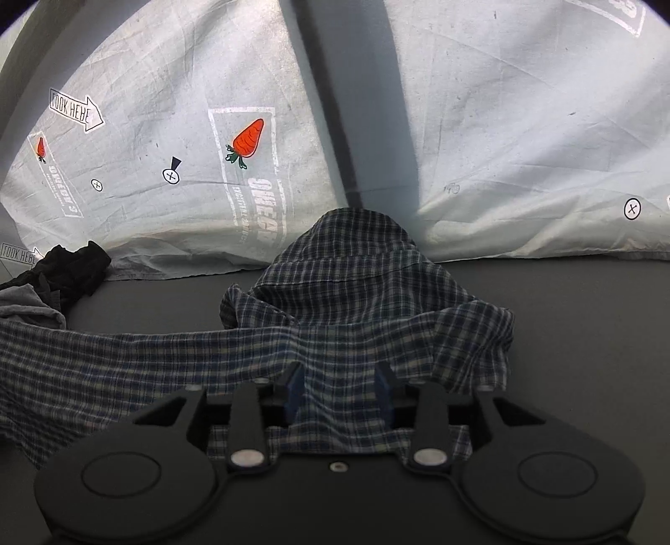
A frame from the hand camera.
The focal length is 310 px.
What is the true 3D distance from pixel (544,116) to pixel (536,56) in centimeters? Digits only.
5.8
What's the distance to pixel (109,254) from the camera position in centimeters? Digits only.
53.2
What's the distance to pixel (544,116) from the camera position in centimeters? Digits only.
20.3
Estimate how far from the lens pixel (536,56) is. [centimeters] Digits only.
16.4
